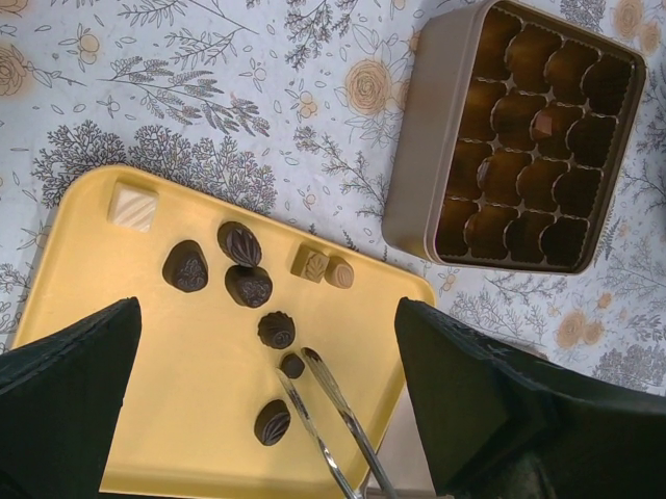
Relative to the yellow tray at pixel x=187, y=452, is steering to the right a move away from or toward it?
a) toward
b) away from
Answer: b
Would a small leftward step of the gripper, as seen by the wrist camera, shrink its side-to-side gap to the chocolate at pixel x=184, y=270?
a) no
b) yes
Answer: b
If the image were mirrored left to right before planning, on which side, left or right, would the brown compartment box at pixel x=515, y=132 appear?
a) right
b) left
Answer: b
